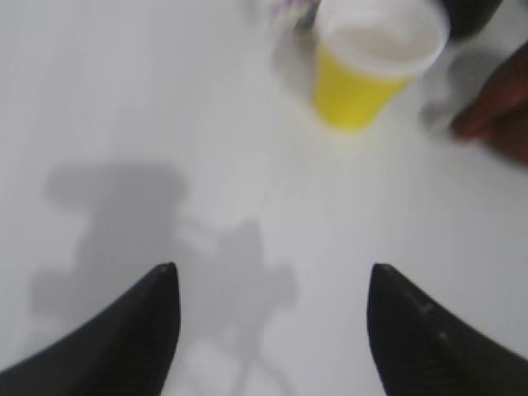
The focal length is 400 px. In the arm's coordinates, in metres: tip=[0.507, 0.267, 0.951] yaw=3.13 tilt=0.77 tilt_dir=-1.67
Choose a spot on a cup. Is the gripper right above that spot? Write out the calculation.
Cup: at (376, 43)
Spot straight below the gripper: (251, 329)
Gap right in the image ≈ 0.069 m
Gap up in the image ≈ 0.162 m
Image right, in the arm's axes = (cos(yaw), sin(yaw)) = (cos(3.13), sin(3.13)) = (-1.000, 0.012)
Image up, in the arm's axes = (-sin(yaw), cos(yaw)) = (-0.012, -1.000)
Move = gap right · image right + gap up · image up = 0.069 · (-1.000, 0.012) + 0.162 · (-0.012, -1.000) = (-0.071, -0.161) m
Goal = tip + move = (0.507, 0.267) + (-0.071, -0.161) = (0.436, 0.106) m
Distance to move = √((-0.071)² + (-0.161)²) = 0.176 m
Lined up (within 0.02 m)? 0.176 ≥ 0.02, so no
